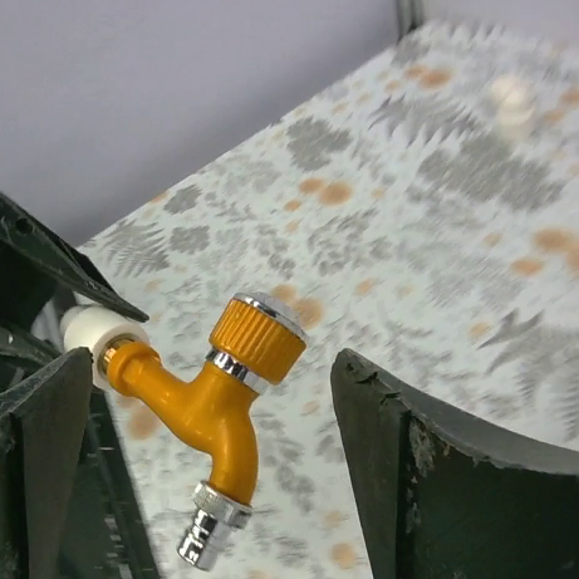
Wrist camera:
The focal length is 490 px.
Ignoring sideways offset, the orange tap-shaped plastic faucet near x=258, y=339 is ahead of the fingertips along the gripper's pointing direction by 3cm.
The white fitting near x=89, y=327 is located 12cm from the end effector's fingertips.
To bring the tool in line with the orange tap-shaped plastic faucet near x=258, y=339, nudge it right.
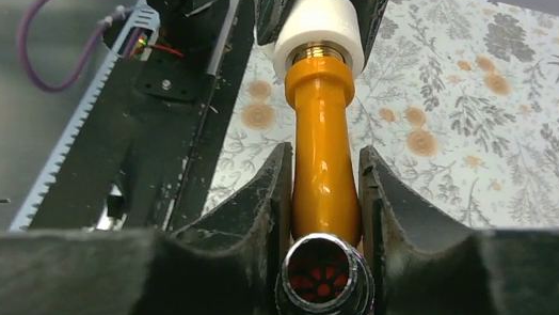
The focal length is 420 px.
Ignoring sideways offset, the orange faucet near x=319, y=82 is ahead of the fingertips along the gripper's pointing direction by 2cm.
